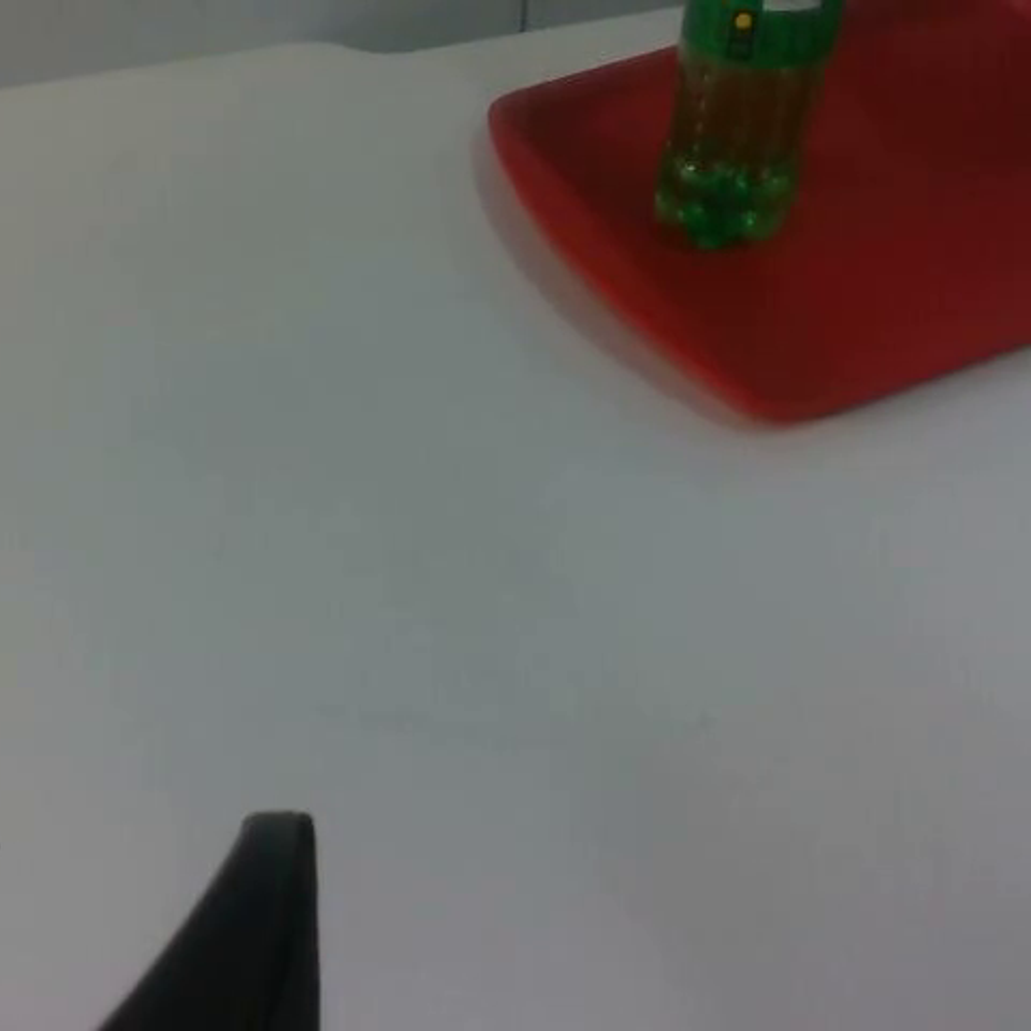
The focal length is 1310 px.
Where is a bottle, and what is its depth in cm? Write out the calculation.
Position in the image: (752, 54)
Opposite edges: (676, 108), (803, 128)
Size in the image = sqrt((803 - 676)^2 + (128 - 108)^2) = 129 px
Physical size: about 5.4 cm
Distance = focal length * physical size / size in the image = 1310 * 5.4 / 129 = 54.8 cm
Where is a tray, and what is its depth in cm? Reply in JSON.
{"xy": [890, 284], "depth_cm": 60.0}
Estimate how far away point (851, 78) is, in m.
0.71
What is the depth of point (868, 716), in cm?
45.5
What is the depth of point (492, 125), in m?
0.66
